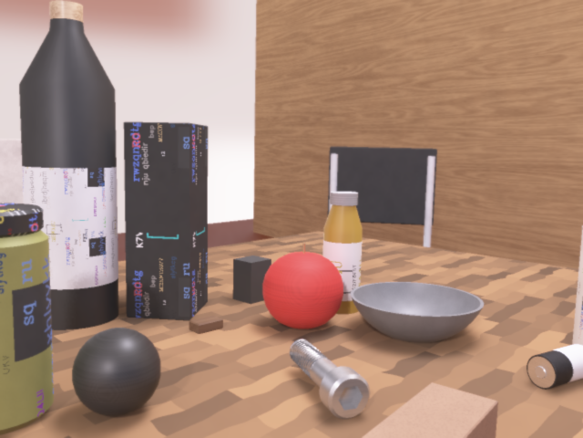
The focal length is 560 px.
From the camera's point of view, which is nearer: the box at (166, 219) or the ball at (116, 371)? The ball.
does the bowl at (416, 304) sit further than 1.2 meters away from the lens No.
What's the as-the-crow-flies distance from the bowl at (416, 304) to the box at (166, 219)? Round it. 0.28 meters.
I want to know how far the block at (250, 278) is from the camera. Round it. 0.64 meters.
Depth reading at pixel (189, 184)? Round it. 0.56 meters.
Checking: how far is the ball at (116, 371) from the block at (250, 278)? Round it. 0.30 meters.
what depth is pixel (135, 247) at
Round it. 0.57 meters.
